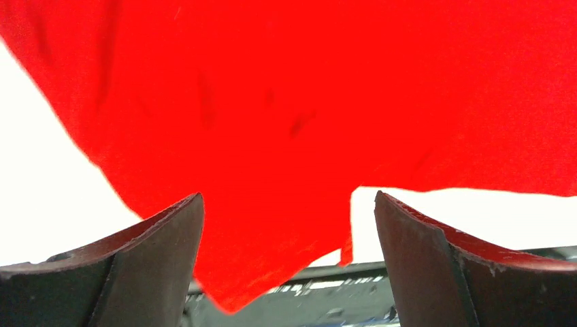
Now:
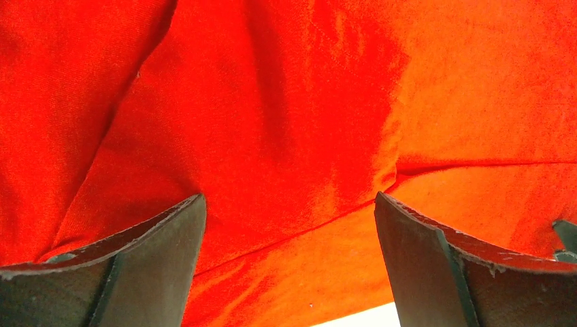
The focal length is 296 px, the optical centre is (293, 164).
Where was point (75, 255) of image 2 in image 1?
on the gripper
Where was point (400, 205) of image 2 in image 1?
on the gripper
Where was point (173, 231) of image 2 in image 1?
on the gripper
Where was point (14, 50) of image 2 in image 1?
out of view
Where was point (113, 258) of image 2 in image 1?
on the gripper
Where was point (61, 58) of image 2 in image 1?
out of view
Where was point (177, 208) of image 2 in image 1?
on the gripper
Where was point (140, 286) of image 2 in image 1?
on the gripper
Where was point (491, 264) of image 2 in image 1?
on the gripper
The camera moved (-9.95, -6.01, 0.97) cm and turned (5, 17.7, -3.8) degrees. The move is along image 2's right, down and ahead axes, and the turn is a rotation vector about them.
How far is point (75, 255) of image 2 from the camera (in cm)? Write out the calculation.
In image 1: it moves with the camera, so can't triangulate
Estimated depth ≈ 7.7 cm
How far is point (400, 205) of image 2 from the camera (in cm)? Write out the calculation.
In image 1: it moves with the camera, so can't triangulate
Estimated depth ≈ 12.3 cm
